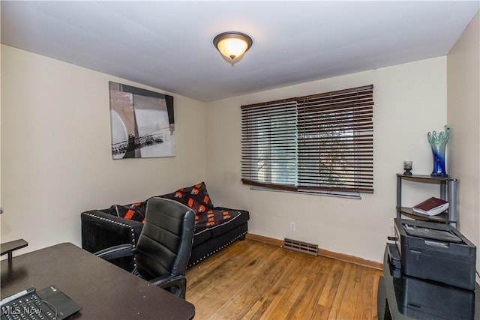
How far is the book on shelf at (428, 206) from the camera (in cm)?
212.7
